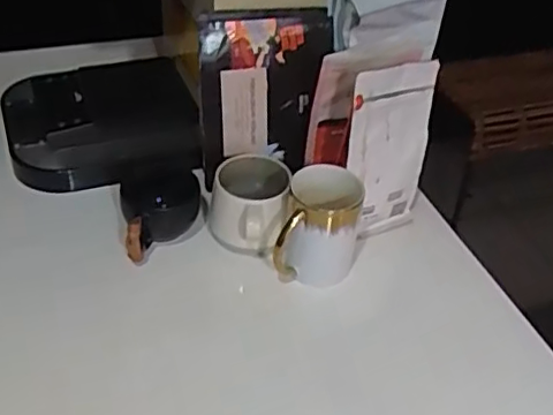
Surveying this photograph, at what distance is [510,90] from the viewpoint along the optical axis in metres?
1.808

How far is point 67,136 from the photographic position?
73.9 centimetres

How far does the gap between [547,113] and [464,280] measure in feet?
3.941

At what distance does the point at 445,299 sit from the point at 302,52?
0.945 ft

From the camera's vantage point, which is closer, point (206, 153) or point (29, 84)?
point (206, 153)

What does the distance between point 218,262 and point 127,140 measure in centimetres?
18.5

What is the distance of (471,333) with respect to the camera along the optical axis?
65.4cm

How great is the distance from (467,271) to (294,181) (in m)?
0.202

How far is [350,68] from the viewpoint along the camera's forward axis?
0.652 metres

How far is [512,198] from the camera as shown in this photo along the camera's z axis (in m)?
1.945

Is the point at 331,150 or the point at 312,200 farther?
the point at 331,150

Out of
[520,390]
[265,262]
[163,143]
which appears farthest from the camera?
[163,143]

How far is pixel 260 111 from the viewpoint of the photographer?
708 mm

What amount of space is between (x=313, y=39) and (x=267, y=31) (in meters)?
0.051

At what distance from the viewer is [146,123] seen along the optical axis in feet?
2.506

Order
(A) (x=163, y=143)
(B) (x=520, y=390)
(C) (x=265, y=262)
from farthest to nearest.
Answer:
(A) (x=163, y=143)
(C) (x=265, y=262)
(B) (x=520, y=390)

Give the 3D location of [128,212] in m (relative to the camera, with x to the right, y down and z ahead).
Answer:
(-0.143, 0.005, 0.651)

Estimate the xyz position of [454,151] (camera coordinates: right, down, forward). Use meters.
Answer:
(0.451, -0.142, 1.708)

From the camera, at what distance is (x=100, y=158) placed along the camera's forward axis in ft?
2.517

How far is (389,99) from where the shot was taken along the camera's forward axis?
63.5 cm

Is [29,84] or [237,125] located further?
[29,84]

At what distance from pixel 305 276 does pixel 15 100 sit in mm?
432

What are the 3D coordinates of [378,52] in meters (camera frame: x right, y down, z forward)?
(0.098, -0.149, 0.649)
